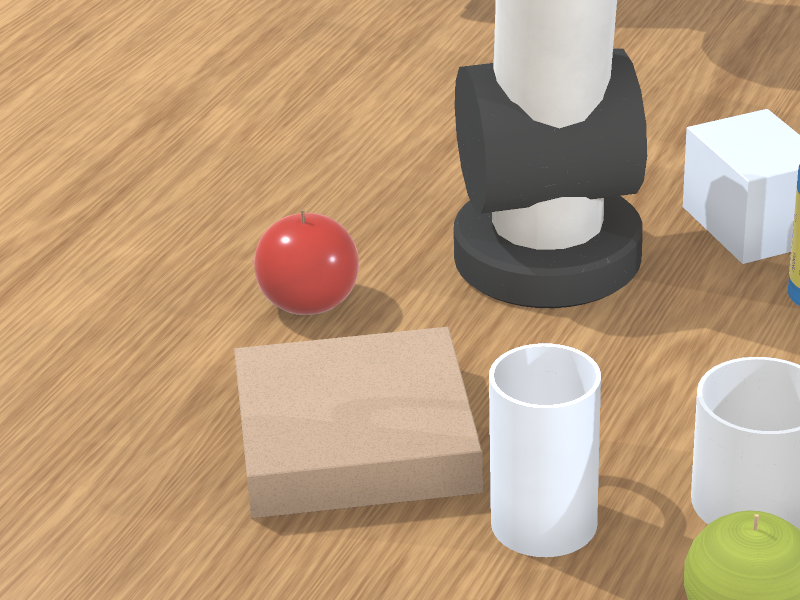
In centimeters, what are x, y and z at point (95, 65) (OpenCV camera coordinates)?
(-28.4, -21.9, 181.5)

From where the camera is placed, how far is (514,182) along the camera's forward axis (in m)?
1.395

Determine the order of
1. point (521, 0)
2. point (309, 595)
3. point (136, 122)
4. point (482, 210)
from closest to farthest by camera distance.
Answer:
point (309, 595) → point (521, 0) → point (482, 210) → point (136, 122)

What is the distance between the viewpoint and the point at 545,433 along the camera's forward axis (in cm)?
115.7

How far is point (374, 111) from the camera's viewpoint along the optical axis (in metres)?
1.718

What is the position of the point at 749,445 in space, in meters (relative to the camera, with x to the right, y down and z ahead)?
(0.211, 0.088, 1.177)

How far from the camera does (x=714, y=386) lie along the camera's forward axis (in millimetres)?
1233

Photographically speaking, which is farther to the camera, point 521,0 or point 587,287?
point 587,287

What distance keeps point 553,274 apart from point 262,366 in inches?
9.24

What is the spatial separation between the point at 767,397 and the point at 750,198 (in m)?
0.248

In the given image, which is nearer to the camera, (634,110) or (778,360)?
(778,360)

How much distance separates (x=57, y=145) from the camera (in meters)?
1.686

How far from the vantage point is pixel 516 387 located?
3.976 feet

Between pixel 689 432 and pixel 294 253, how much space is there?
312 mm

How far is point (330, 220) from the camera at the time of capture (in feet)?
4.697

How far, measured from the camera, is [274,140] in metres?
1.679

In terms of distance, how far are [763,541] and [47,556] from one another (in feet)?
1.464
